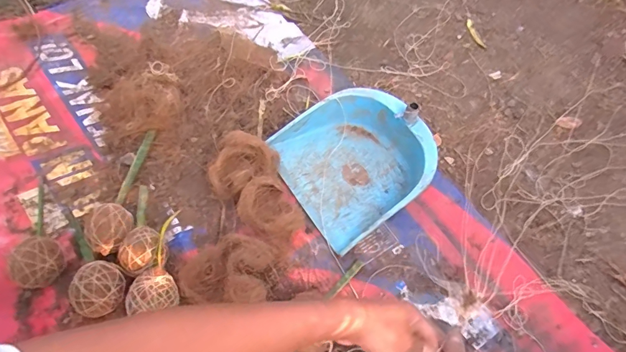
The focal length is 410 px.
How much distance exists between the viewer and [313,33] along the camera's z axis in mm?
959

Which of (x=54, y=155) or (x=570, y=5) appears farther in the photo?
(x=570, y=5)

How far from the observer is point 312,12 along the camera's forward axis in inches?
39.59

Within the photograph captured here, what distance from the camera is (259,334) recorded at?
32.1cm

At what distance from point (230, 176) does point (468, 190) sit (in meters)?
0.423

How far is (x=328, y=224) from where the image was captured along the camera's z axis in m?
0.672

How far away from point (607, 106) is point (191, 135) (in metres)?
0.875

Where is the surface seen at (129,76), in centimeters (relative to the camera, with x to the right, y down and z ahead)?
(-34.3, -18.5, 76.0)

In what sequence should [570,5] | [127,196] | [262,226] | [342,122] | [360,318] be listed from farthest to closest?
1. [570,5]
2. [342,122]
3. [127,196]
4. [262,226]
5. [360,318]

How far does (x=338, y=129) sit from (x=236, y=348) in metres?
0.528

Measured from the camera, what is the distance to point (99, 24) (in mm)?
882

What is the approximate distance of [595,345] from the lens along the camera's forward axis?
614 millimetres

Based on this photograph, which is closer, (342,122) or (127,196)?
(127,196)

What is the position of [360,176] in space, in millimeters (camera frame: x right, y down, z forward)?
(86, 2, 732)

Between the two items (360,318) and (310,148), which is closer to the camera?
(360,318)

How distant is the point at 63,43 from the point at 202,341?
828 mm

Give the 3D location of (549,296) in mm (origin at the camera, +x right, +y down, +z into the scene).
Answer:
(372, 189, 640)

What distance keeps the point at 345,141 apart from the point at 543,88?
48.4cm

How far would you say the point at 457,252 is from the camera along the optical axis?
0.669 metres

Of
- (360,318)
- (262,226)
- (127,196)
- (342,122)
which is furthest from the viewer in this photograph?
(342,122)

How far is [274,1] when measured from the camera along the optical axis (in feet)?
3.349

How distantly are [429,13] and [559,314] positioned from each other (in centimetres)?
74.7

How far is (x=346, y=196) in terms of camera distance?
703 mm
